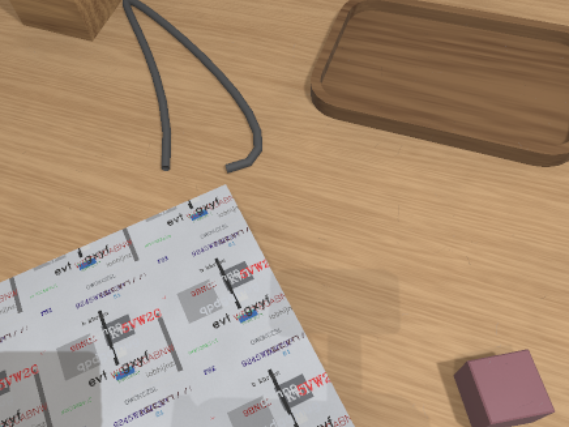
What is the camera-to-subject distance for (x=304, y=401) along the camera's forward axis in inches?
9.61

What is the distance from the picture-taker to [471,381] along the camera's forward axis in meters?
0.250

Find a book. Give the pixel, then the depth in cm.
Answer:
(175, 397), 24.7 cm

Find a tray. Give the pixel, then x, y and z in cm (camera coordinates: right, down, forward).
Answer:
[460,77], at (11.4, -8.8, 37.0)

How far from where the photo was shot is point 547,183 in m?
0.330

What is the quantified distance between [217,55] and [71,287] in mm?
203

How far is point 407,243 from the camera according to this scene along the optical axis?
313 mm

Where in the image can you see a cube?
(503, 391)

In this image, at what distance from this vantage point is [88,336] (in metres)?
0.263

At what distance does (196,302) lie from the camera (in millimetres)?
270

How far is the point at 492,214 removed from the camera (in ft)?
1.052

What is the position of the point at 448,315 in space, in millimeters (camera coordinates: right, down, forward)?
(86, 54, 291)

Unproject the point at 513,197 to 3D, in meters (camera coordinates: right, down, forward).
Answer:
(0.132, -0.009, 0.326)

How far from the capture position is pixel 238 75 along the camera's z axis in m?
0.385
